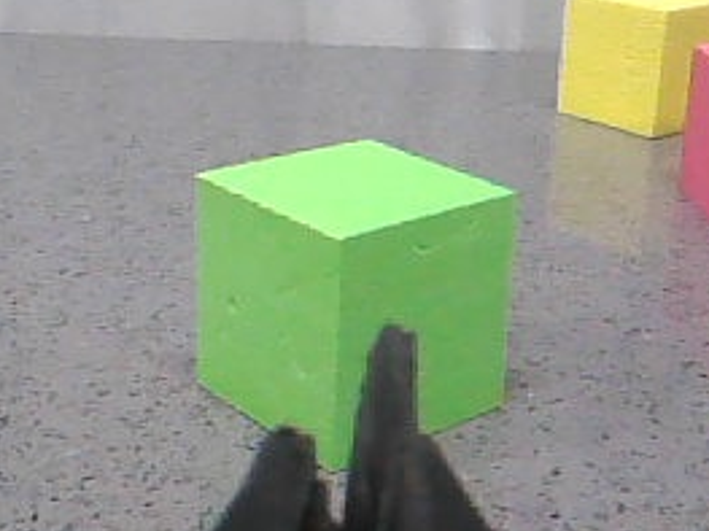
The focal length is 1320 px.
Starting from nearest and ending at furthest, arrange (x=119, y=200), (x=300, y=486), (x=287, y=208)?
(x=300, y=486), (x=287, y=208), (x=119, y=200)

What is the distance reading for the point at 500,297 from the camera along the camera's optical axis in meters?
0.344

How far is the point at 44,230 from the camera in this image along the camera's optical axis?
0.473 meters

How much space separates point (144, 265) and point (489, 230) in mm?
154

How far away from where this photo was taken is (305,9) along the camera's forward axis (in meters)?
0.773

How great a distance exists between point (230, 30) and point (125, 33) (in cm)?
6.2

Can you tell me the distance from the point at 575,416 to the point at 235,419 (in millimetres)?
90

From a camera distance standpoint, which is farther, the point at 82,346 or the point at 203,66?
the point at 203,66

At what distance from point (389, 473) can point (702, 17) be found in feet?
1.756

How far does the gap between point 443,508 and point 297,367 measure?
0.225 meters

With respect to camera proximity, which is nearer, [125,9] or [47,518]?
[47,518]

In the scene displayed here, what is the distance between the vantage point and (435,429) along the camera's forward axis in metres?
0.342

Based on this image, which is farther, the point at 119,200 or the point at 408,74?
the point at 408,74

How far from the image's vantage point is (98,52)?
737mm

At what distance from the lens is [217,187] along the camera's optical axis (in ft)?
1.104

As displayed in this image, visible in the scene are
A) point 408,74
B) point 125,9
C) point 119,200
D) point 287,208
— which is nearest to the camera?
point 287,208

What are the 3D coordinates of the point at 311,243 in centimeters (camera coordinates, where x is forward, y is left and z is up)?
(30.9, 1.0, 0.5)

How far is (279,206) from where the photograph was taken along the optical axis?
321 millimetres

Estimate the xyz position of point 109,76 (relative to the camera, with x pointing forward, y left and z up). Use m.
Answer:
(0.685, 0.127, 0.098)

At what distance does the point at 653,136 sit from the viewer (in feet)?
1.997

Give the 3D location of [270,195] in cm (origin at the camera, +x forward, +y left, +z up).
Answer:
(32.9, 2.1, 1.8)

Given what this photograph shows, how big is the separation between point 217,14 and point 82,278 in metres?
0.374

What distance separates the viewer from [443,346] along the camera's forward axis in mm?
335
